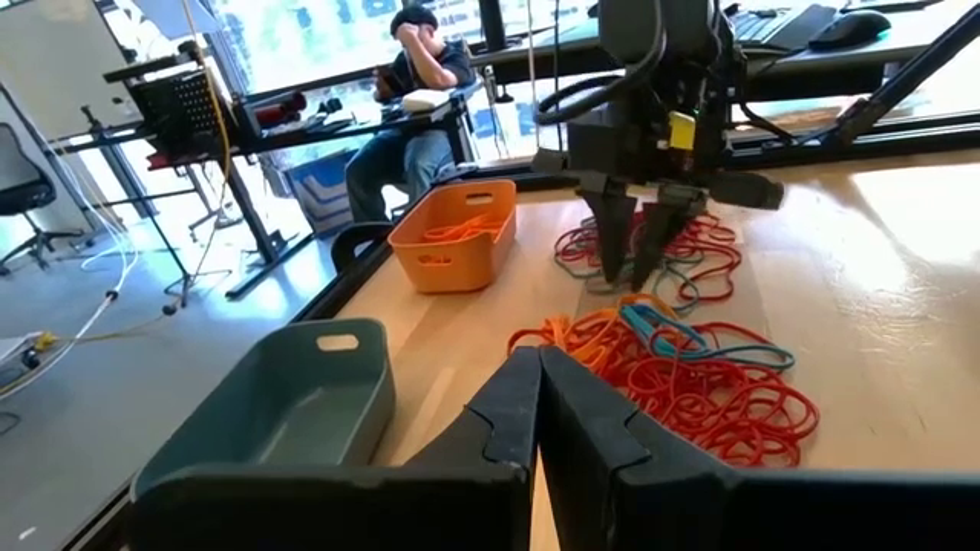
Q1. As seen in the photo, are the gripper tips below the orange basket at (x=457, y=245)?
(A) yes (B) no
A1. A

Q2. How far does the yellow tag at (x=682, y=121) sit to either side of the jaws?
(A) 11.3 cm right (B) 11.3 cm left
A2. A

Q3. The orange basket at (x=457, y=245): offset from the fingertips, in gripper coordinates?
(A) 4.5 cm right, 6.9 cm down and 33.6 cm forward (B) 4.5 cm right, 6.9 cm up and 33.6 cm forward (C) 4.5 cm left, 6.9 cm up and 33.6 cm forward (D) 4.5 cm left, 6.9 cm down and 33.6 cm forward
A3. D

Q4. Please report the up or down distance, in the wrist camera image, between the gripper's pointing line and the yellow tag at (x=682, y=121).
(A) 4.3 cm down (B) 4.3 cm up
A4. B

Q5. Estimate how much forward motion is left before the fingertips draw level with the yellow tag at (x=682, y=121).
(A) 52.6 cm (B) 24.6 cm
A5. B

